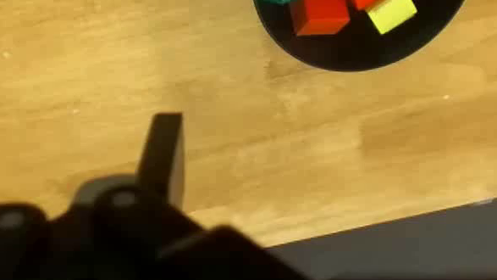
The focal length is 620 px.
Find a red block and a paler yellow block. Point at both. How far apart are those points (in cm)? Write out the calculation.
Red block: at (322, 11), depth ≈ 49.2 cm
Paler yellow block: at (391, 8), depth ≈ 48.9 cm
Difference across the image ≈ 5.4 cm
Depth difference = 49.2 - 48.9 = 0.3 cm
Total distance = sqrt(difference across the image^2 + depth difference^2) = sqrt(5.4^2 + 0.3^2) = 5.4 cm
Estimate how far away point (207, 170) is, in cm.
60.6
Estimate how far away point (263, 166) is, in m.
0.613
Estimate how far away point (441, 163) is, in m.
0.644
